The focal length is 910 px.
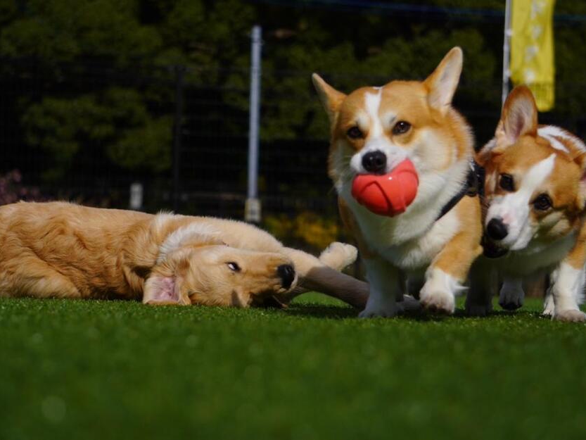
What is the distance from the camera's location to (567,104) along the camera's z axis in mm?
16670

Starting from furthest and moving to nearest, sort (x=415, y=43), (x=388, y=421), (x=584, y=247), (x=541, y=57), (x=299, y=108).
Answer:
(x=415, y=43) > (x=299, y=108) > (x=541, y=57) > (x=584, y=247) > (x=388, y=421)

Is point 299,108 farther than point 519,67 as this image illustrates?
Yes

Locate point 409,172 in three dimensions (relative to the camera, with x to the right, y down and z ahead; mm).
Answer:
(489, -200, 3820)

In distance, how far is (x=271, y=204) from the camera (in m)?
11.8

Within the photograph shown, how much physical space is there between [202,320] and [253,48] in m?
9.78

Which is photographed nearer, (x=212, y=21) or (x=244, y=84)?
(x=244, y=84)

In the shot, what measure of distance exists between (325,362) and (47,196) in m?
9.45

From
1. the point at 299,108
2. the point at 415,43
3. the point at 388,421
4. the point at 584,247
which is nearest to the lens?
the point at 388,421

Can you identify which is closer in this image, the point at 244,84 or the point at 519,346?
the point at 519,346

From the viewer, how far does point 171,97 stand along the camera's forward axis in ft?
46.0

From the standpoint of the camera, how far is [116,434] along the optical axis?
178cm

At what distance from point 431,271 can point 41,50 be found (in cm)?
1380

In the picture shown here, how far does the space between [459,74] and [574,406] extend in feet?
7.95

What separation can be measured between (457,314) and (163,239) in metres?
1.71

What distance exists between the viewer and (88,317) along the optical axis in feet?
12.3

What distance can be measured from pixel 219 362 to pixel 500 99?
452 inches

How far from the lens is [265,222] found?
39.1ft

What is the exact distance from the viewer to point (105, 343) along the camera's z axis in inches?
112

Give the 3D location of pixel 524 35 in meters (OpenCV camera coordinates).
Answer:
(2.33, -1.85, 9.18)

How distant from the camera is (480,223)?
4.08 metres

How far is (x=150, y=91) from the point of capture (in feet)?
47.0

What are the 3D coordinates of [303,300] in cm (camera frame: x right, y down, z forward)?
(8, 61, 693)
